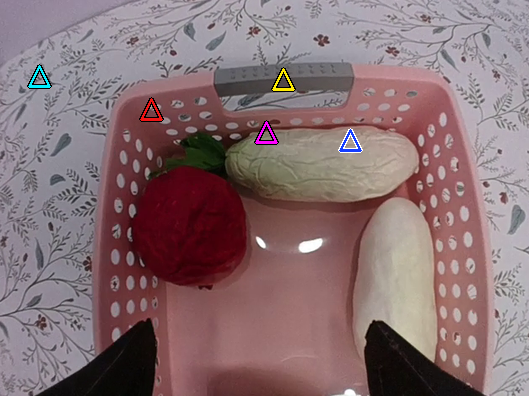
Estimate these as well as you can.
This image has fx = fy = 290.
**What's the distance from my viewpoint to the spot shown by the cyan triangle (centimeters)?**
28.2cm

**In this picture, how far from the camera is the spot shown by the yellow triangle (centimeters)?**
15.0cm

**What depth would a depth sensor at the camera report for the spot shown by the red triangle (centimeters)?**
16.4cm

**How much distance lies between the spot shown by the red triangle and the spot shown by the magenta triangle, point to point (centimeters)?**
7.6cm

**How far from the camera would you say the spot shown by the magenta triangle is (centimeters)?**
18.6cm

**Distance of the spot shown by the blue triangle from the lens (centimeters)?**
17.2cm

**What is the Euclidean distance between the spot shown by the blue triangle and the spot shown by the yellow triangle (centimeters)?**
5.7cm

